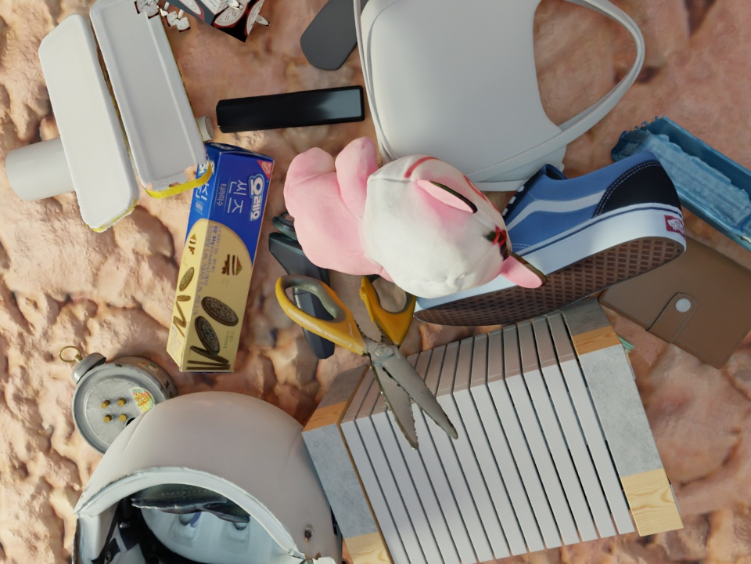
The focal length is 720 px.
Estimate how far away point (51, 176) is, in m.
0.646
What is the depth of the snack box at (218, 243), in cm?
66.1
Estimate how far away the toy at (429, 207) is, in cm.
55.5
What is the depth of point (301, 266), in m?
0.647
